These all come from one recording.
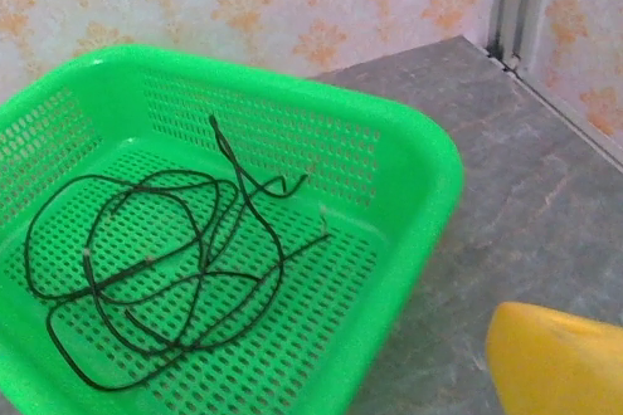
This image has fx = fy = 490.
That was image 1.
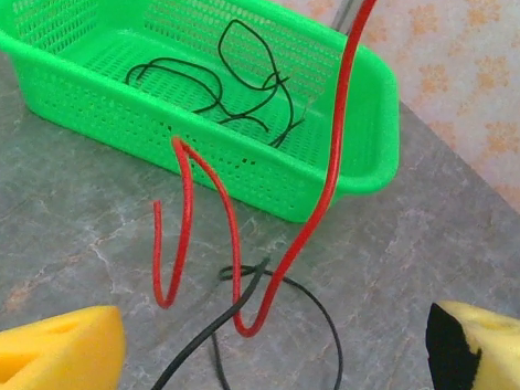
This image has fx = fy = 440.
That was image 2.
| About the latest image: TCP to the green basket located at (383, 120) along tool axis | 13.0 inches |
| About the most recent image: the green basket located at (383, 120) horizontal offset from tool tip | right: 4.2 inches |
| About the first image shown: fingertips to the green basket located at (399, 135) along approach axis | 8.5 inches |
